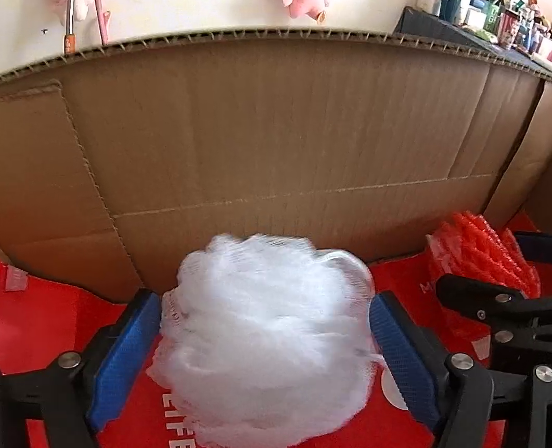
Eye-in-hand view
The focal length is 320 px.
Q: What is the depth value of the spot at (x=56, y=276)? Measure in inches. A rough figure will do. Format: JSON
A: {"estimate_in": 5}
Q: What is the depth value of the spot at (x=225, y=107)? Measure in inches. A rough figure will do. Format: JSON
A: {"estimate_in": 4}
Q: What is the depth value of the spot at (x=69, y=320)? Measure in inches. A rough figure will do. Format: JSON
A: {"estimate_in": 5}
Q: What is the depth value of the spot at (x=370, y=131)? Measure in inches. A rough figure will do. Format: JSON
A: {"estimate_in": 5}
Q: What is the depth value of the spot at (x=496, y=157)? Measure in inches. A rough figure will do. Format: JSON
A: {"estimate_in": 6}
Q: What is the depth value of the spot at (x=45, y=2)? Measure in inches. A rough figure will do. Format: JSON
A: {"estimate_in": 25}
